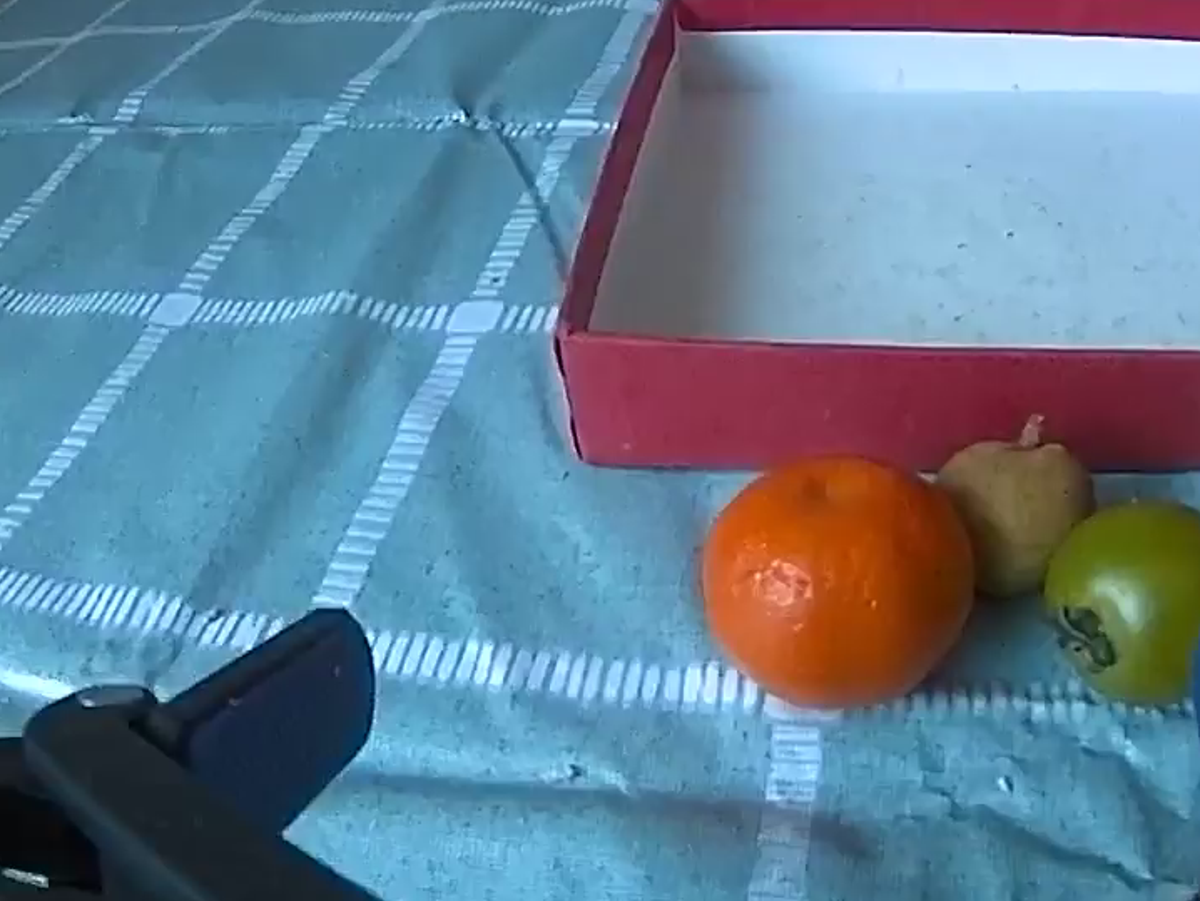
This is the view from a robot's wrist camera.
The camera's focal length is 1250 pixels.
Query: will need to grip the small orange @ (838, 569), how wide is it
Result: 4.3 centimetres
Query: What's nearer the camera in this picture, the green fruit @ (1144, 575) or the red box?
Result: the green fruit
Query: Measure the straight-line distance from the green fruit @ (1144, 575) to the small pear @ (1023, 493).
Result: 2.9 centimetres
